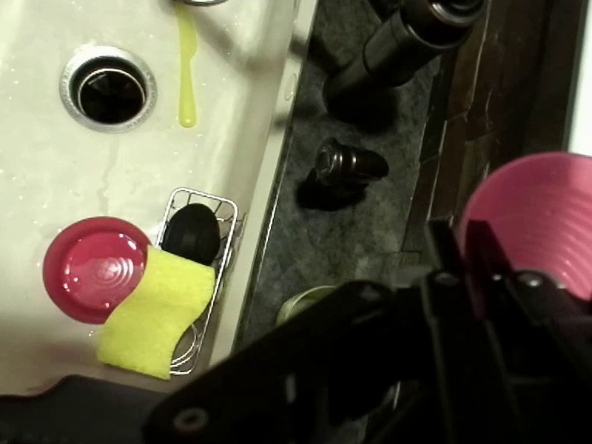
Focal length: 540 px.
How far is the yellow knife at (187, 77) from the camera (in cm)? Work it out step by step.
Actual span ≈ 16.5 cm
Opposite edges: (185, 7), (189, 127)
Span in pixels = sqrt((189 - 185)^2 + (127 - 7)^2) = 120 px
Distance = focal length * actual span / span in pixels = 540 * 16.5 / 120 = 74.2 cm
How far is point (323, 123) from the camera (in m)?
0.550
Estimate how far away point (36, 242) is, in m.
0.644
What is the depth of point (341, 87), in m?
0.515
